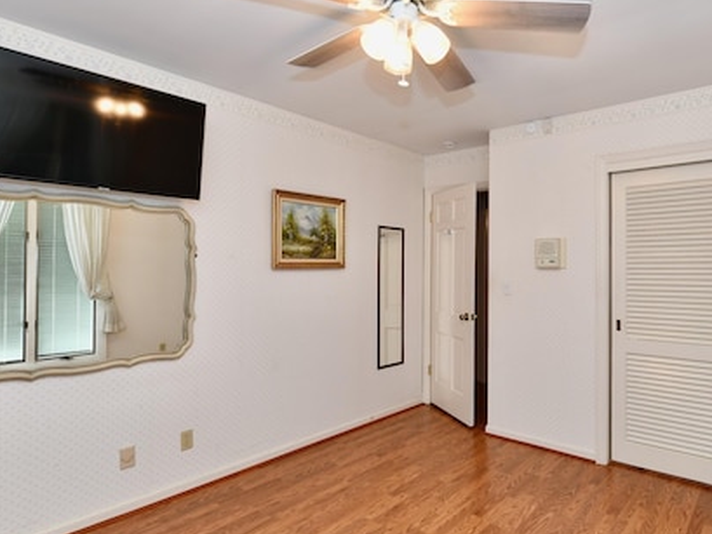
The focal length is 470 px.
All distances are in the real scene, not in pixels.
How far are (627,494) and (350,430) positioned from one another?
2.10m

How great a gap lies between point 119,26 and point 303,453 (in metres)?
2.79

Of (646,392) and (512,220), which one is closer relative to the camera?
(646,392)

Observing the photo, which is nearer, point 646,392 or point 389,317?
point 646,392

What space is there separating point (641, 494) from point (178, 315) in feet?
9.67

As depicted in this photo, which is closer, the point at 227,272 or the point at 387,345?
the point at 227,272

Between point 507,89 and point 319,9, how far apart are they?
51.4 inches

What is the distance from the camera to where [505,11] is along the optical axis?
1509 mm

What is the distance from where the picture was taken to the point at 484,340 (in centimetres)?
491

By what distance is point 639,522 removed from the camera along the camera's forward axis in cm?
226

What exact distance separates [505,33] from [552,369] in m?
2.28

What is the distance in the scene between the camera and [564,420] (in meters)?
3.18

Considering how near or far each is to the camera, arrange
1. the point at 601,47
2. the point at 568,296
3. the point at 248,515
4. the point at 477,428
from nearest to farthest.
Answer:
the point at 601,47 → the point at 248,515 → the point at 568,296 → the point at 477,428

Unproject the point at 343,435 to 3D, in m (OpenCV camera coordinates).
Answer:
(-0.07, 1.34, 3.80)

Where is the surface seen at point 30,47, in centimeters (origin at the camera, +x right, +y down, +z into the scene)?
(-149, -103, 254)

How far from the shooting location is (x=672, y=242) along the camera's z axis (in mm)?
2715

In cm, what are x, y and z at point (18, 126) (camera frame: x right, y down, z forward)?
(-144, -62, 237)

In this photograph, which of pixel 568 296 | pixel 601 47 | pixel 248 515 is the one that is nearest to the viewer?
pixel 601 47

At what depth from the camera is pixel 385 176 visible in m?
4.21

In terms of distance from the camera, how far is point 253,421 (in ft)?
10.9

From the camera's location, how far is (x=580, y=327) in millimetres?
3105

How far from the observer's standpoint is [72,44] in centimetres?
264

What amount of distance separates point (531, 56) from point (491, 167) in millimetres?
1335
